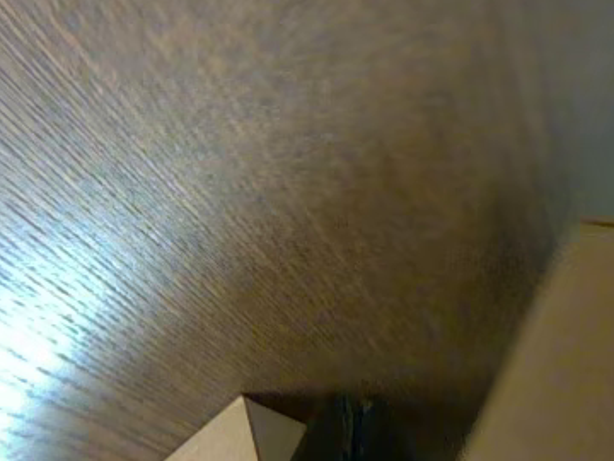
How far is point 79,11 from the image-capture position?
0.393 ft

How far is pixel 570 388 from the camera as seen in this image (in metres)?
0.120

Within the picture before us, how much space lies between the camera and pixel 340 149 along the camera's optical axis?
0.155 meters

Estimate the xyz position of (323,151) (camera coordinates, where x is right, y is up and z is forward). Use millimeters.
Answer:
(5, 22, 154)

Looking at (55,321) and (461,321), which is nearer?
(55,321)

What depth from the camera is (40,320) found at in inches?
6.31

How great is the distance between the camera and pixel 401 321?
0.203 meters

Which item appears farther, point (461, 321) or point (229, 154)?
point (461, 321)

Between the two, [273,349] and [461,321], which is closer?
[273,349]

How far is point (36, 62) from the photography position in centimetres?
12.3

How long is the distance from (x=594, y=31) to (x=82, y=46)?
13.8cm

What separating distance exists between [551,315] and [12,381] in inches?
5.99

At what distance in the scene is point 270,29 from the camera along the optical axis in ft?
0.432

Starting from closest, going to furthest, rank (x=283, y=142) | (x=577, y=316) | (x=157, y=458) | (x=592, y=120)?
(x=577, y=316), (x=283, y=142), (x=592, y=120), (x=157, y=458)

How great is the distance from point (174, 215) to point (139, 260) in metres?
0.017

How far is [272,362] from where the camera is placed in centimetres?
19.5

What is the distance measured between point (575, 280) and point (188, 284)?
0.352 ft

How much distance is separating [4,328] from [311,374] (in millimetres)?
99

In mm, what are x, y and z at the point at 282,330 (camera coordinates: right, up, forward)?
(-8, -33, 188)

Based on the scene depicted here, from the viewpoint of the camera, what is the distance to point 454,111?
0.158 meters

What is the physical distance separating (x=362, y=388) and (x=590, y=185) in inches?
4.57

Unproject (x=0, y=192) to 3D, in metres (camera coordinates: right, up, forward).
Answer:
(-0.071, 0.009, 0.137)

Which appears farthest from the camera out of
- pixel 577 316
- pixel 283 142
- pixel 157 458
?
pixel 157 458
